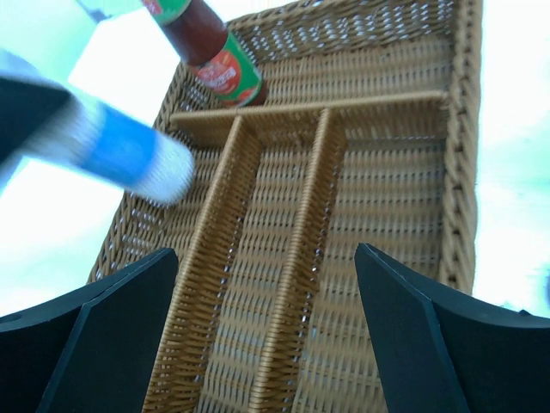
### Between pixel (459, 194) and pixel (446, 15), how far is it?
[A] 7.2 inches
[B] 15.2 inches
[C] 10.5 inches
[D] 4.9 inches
A

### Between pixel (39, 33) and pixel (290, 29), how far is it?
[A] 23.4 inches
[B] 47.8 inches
A

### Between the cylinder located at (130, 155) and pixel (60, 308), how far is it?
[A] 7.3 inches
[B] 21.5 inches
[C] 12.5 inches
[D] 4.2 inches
A

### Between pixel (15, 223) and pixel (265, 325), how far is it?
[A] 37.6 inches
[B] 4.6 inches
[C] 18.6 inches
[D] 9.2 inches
C

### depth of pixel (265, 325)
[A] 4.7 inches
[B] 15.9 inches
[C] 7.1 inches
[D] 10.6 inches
D

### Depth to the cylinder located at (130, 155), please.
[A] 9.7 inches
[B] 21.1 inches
A

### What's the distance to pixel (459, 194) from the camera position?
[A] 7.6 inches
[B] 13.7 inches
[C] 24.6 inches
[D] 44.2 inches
A

